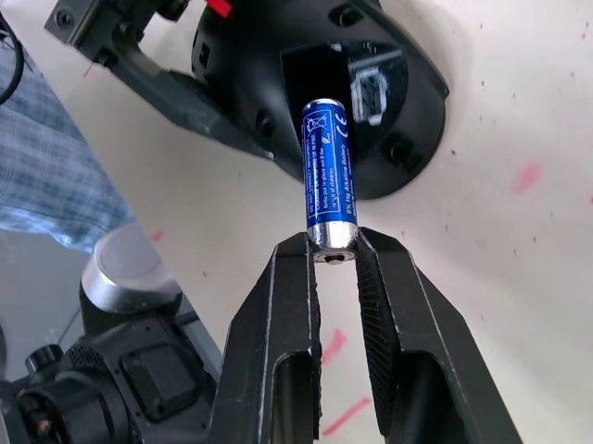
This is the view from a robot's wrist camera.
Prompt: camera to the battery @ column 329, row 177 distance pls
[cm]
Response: 10.4 cm

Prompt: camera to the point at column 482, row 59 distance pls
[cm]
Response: 11.9 cm

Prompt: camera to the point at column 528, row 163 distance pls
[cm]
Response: 11.1 cm

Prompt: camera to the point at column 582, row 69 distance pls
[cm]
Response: 10.6 cm

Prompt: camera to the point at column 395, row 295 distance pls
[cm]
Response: 6.6 cm

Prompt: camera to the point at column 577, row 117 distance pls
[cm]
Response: 10.5 cm

